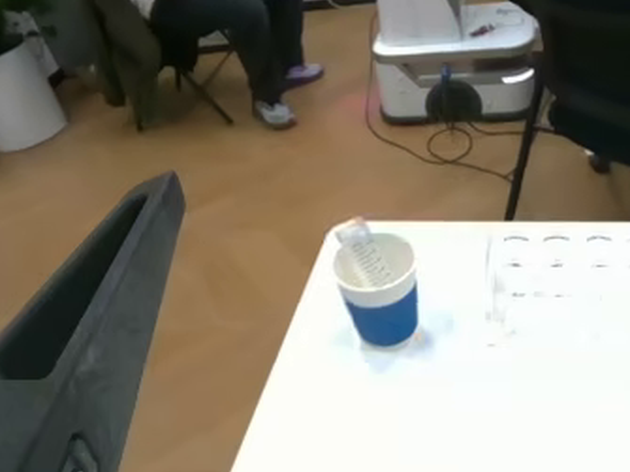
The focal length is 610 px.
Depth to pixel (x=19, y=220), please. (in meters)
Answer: 2.303 m
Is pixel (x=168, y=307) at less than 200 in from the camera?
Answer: yes
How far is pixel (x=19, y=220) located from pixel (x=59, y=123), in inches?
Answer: 27.0 in
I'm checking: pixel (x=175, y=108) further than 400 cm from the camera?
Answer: no
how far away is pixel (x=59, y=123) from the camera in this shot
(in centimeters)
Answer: 281.5 cm
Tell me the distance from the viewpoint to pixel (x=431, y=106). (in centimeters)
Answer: 213.2 cm
